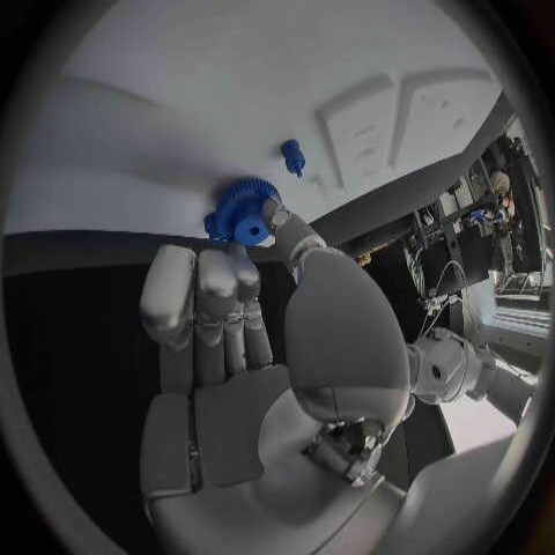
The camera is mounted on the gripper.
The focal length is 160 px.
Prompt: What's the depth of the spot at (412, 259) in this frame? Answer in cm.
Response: around 135.5 centimeters

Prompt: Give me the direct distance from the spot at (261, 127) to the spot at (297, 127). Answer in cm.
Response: around 2.4 centimeters

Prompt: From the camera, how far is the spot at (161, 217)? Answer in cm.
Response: around 11.3 centimeters

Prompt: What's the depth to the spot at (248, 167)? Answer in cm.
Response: around 10.2 centimeters

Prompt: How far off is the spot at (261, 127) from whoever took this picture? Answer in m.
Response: around 0.075 meters

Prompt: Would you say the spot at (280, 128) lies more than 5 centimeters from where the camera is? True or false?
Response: true

